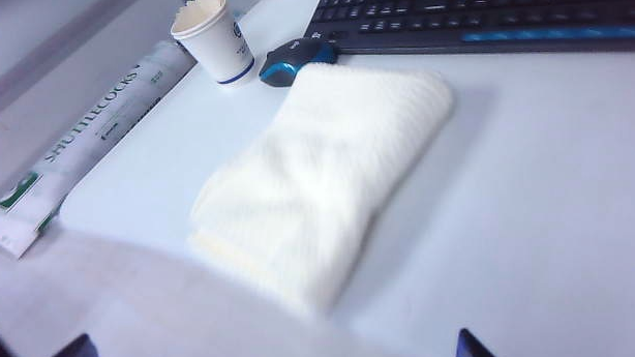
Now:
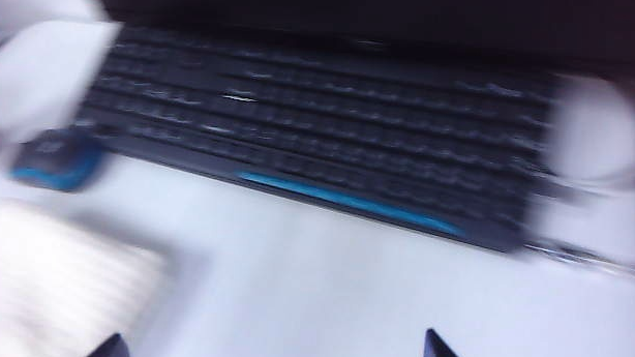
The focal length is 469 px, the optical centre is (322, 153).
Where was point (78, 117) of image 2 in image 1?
[311, 33]
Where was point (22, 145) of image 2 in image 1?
[271, 53]
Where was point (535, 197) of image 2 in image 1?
out of view
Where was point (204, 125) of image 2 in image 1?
[421, 8]
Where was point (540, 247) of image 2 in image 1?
out of view
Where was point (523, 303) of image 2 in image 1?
out of view
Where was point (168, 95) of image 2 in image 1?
out of view
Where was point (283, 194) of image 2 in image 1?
[500, 44]
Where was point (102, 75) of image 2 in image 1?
out of view
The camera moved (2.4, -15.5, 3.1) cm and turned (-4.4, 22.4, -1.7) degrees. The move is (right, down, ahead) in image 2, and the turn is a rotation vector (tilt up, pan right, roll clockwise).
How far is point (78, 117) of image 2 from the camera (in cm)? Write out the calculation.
In image 1: (311, 33)
Lens distortion: small
Corrected for the turn = (311, 33) rotated by (4.4, -22.4, 1.7) degrees = (118, -23)
Disparity in y = -23 - 117 = -140 px
Pixels from centre = -23 - 153 = -176 px
Depth = (focal length * move down - pixels from centre * move ahead) / disparity = (469 * (-15.5) - (-176) * 3.1) / (-140) = (-7269.5 - (-545.6)) / (-140) = -6723.9 / (-140) = 48.0 cm
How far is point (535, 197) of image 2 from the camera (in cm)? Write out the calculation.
In image 1: out of view, so can't triangulate
Depth by eye ~ 34.0 cm
